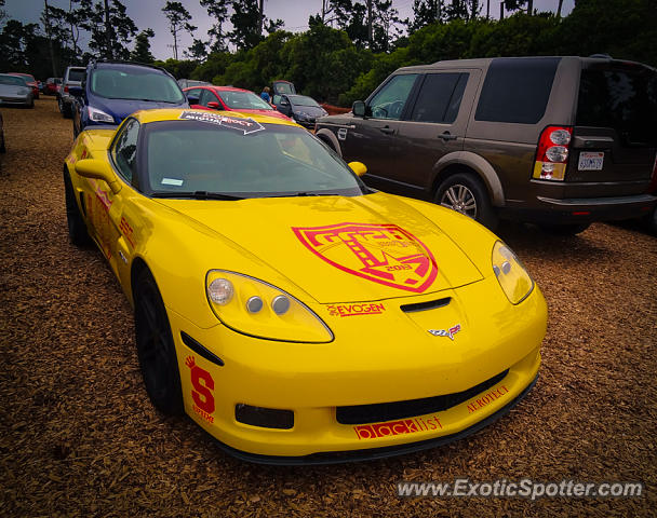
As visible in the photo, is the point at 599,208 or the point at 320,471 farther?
the point at 599,208

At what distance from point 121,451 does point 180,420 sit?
0.94 feet

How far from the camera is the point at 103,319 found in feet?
10.2

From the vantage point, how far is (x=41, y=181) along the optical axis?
7.07m

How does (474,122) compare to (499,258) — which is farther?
(474,122)

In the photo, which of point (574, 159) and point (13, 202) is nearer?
point (574, 159)

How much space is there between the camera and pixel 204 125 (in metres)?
3.09

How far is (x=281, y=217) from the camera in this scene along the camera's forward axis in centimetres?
243

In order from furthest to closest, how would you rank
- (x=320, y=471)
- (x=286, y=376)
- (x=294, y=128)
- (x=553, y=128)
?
(x=553, y=128)
(x=294, y=128)
(x=320, y=471)
(x=286, y=376)

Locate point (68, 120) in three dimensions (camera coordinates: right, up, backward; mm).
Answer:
(-9861, 5269, -17641)

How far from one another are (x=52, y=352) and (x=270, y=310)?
1699mm

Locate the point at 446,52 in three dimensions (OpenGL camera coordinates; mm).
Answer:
(4175, 7302, -16406)

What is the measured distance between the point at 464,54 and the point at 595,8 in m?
4.57

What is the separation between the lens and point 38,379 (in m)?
2.46

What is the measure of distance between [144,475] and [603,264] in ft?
15.5

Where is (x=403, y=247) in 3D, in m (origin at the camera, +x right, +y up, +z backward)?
(0.37, 0.06, -2.32)

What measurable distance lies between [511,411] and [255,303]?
1499 mm

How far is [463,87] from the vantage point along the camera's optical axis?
5062 millimetres

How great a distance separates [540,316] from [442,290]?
0.56 m

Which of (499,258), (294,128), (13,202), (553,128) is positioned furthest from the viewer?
(13,202)

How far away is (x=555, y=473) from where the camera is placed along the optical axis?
2016mm

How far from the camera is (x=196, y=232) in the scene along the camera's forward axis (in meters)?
2.14

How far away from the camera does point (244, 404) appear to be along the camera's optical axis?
67.5 inches
